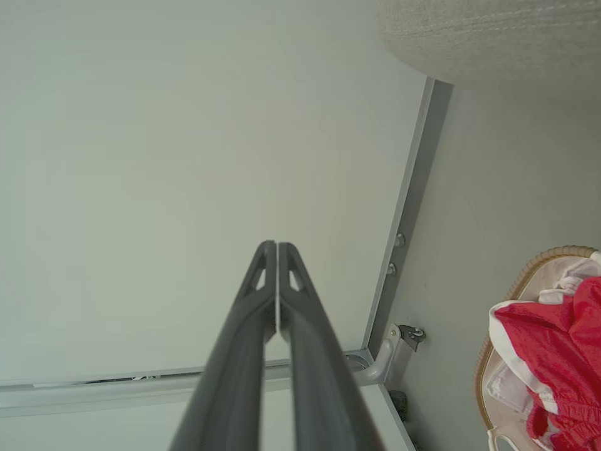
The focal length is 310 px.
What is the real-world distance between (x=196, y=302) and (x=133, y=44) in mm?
615

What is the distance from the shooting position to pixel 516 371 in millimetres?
355

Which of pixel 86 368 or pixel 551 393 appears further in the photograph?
pixel 86 368

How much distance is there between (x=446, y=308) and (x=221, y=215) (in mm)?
591

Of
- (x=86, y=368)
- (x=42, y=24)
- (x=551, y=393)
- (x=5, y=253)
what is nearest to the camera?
(x=551, y=393)

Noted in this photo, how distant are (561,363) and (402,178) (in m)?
0.51

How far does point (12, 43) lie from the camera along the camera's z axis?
48.4 cm

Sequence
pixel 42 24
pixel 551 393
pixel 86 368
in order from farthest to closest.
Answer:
pixel 86 368, pixel 42 24, pixel 551 393

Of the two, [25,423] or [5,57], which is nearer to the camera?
[5,57]

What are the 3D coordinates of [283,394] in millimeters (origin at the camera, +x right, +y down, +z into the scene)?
(-47, 488, 848)

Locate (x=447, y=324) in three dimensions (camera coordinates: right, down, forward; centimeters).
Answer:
(35.5, 23.8, 75.8)

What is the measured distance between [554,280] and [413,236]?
52.3 centimetres

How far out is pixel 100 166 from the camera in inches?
24.10

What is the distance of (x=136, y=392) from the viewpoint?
0.82m

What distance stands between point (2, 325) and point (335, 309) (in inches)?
37.82

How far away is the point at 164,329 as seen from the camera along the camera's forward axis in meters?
0.85

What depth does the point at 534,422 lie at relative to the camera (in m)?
0.42

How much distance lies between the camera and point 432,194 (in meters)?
0.82

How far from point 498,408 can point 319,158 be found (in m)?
0.55

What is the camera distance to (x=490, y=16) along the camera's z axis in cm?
22.2

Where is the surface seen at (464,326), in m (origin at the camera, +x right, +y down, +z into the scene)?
(0.366, 0.227, 0.706)

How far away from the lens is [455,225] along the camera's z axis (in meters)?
0.74
